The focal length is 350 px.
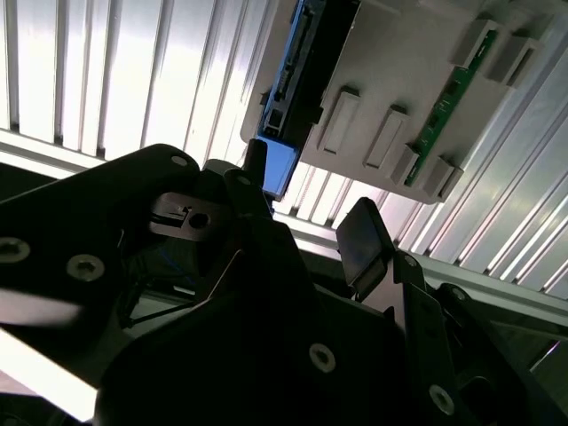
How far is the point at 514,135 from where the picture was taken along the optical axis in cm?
32.5

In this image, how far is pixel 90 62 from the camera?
0.981 feet

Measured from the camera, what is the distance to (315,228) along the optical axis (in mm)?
377

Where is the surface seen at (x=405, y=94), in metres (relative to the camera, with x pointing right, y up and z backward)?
(0.105, 0.100, -0.300)

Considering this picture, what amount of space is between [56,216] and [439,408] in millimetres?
84

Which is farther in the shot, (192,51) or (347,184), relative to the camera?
(347,184)

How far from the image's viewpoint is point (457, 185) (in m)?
0.351

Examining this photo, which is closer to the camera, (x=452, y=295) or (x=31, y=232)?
(x=31, y=232)

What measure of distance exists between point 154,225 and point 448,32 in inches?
11.24

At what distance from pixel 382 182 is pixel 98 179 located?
29.3 centimetres

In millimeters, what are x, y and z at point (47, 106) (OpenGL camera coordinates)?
(-215, 96, -317)

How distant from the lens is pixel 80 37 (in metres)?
0.290

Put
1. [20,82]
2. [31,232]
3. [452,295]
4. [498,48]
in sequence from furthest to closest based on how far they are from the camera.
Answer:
[20,82], [498,48], [452,295], [31,232]

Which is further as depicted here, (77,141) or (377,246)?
(77,141)

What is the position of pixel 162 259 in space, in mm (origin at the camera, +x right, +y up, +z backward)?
(-474, -190, -1382)

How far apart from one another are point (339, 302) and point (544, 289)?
1.467ft

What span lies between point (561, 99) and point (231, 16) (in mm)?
297

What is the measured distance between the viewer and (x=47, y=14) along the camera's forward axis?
11.08 inches

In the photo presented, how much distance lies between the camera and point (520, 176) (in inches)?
13.58

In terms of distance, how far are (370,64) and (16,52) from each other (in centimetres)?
30.0

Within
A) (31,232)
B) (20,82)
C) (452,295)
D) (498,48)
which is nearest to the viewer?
(31,232)

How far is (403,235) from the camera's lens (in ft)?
1.250

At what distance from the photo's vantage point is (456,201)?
0.360 m
